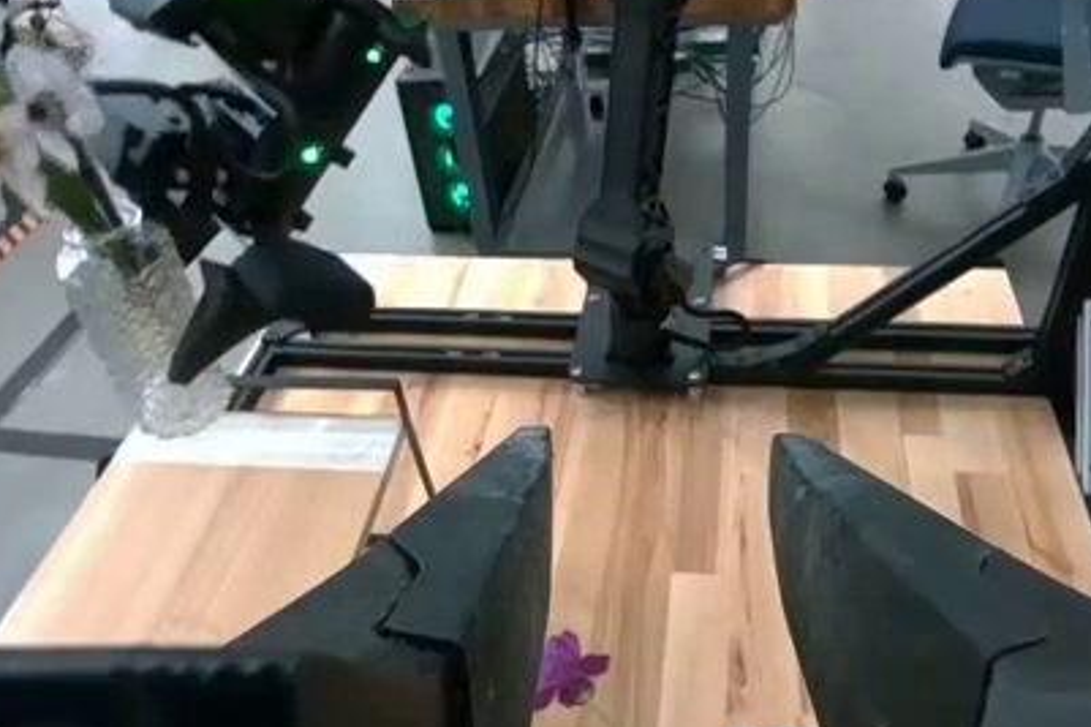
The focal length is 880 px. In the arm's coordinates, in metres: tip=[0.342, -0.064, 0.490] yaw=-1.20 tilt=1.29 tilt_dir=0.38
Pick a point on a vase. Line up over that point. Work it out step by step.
Vase: pixel (153, 333)
Spot straight below the gripper: below the image
Gap right in the image ≈ -0.240 m
Gap up in the image ≈ 0.276 m
Image right, in the arm's axes = (cos(yaw), sin(yaw)) = (cos(-1.20), sin(-1.20)) = (0.362, -0.932)
Image up, in the arm's axes = (-sin(yaw), cos(yaw)) = (0.932, 0.362)
Move = gap right × image right + gap up × image up = -0.240 × (0.362, -0.932) + 0.276 × (0.932, 0.362) = (0.170, 0.324) m
Goal = tip + move = (0.342, -0.064) + (0.170, 0.324) = (0.512, 0.260) m
Distance to move = √(0.170² + 0.324²) = 0.366 m
Lined up before the move (within 0.02 m)? 0.366 ≥ 0.02, so no
